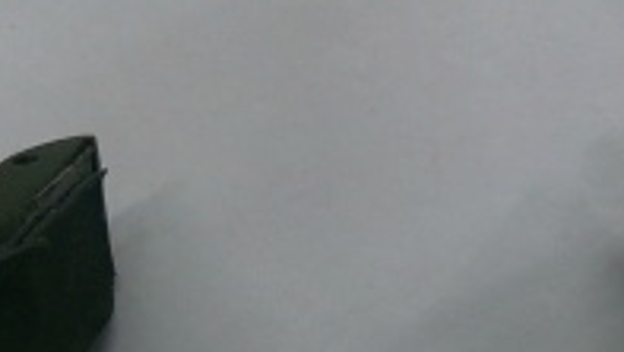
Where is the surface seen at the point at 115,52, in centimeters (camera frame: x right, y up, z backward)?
(-3.4, 2.2, -12.3)

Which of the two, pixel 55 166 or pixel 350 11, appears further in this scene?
pixel 350 11

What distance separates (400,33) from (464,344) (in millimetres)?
56

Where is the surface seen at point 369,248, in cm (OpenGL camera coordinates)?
(0.9, -1.1, -10.6)

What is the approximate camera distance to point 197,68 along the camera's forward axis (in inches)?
4.76

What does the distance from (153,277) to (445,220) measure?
4.6 cm

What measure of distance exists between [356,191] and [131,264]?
0.037m

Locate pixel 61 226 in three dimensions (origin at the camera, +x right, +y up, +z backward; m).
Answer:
(-0.028, -0.006, -0.078)

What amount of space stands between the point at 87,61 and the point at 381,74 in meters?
0.051

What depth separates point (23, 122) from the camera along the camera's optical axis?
0.383ft

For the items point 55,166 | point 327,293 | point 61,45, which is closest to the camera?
point 55,166

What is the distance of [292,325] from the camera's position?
10.1 cm

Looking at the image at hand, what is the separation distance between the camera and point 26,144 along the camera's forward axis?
4.54 inches

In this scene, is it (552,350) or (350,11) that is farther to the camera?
(350,11)

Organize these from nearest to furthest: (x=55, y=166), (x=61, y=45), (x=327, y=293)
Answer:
1. (x=55, y=166)
2. (x=327, y=293)
3. (x=61, y=45)

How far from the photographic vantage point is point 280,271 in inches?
4.12

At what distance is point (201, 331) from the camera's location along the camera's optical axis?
0.101 metres

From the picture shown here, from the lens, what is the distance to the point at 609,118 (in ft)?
0.379

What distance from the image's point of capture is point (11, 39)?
124mm

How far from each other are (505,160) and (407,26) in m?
0.031

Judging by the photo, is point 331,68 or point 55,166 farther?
point 331,68

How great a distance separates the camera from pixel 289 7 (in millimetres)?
126
